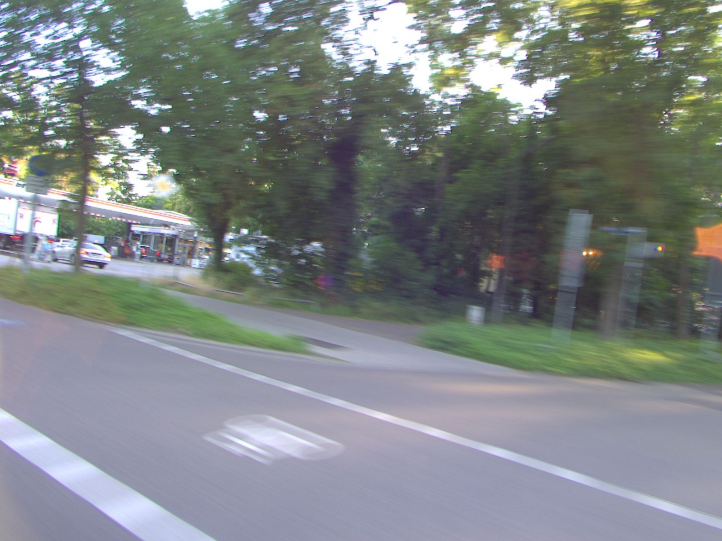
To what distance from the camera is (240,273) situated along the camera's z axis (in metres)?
22.2

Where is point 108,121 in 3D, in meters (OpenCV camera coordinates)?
(-5.67, -3.23, 10.60)

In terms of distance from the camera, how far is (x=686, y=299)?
2458cm

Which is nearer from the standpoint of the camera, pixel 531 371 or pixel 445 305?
pixel 531 371

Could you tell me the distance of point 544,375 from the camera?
1023 centimetres

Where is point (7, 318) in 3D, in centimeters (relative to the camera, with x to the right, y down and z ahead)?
(-633, 85, 850)

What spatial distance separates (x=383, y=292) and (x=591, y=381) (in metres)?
10.9

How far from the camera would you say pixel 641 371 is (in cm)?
1164

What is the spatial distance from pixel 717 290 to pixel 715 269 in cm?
72

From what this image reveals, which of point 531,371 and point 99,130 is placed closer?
point 531,371

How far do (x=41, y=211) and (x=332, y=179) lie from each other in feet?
106

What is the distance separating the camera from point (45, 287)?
1083 centimetres

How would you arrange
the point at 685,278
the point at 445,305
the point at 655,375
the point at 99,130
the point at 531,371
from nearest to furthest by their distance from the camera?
the point at 531,371, the point at 655,375, the point at 99,130, the point at 445,305, the point at 685,278

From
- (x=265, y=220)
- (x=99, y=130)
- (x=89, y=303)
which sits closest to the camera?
(x=89, y=303)

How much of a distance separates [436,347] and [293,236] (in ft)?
31.9

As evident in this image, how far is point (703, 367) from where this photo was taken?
1311cm

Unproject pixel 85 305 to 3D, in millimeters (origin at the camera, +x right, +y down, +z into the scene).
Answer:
(-5660, 696, 9660)

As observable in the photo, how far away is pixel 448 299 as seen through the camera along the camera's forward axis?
22067 millimetres

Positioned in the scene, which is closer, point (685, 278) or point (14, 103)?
point (14, 103)

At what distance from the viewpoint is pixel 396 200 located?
26.8m

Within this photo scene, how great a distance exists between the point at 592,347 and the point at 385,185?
16333 mm

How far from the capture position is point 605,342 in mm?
12295

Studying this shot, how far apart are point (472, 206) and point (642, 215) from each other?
391 inches
